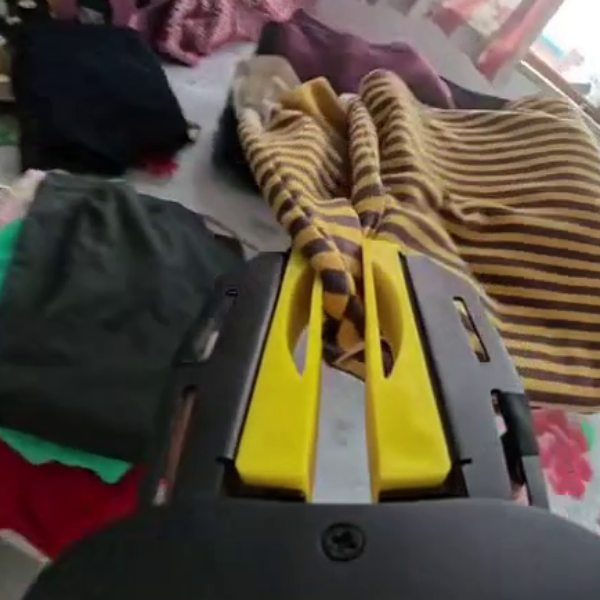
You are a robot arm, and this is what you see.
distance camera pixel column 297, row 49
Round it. Roughly 0.53 m from the viewpoint.
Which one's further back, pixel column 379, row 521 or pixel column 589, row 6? Pixel column 589, row 6, by depth.
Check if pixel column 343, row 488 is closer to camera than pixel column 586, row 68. Yes
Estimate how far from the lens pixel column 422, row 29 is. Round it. Approximately 1.36 m.
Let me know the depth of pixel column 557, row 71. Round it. About 1.48 m.
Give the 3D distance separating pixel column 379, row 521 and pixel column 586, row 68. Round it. Estimated: 2.32 m.
